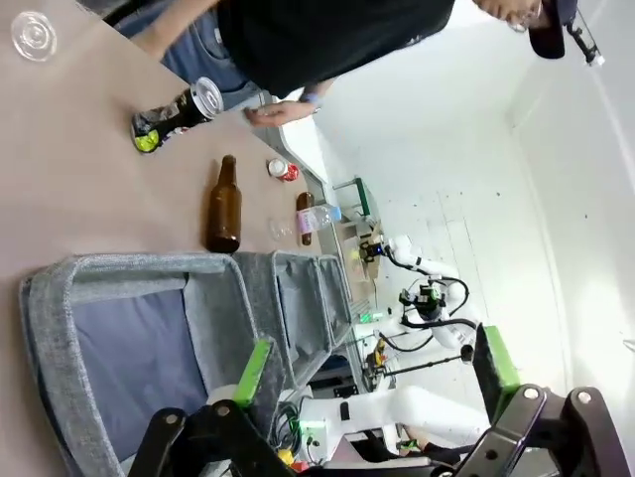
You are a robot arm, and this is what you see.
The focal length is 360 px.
Pixel (32, 130) has a depth from the camera of 27 cm.
Taking depth into account, pixel (435, 125) and pixel (32, 130) are 368 cm apart.
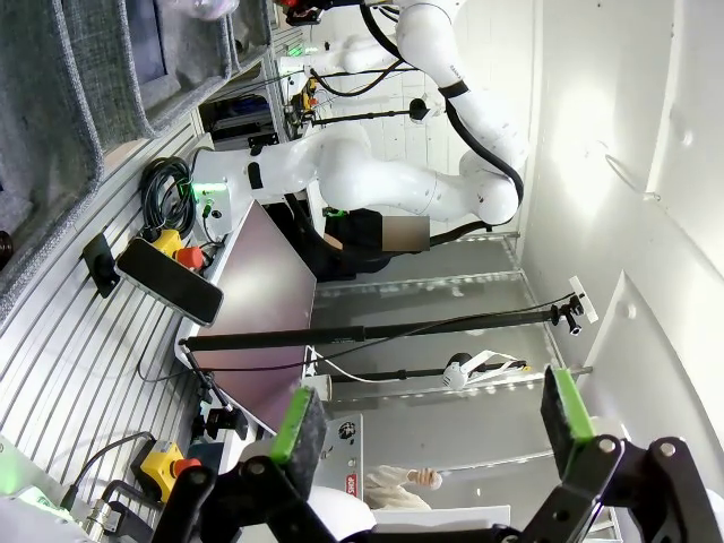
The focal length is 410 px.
Pixel (658, 302) has a depth from the camera of 185 cm.
Taking depth into account, pixel (575, 55) and pixel (658, 54) are 100 cm apart.
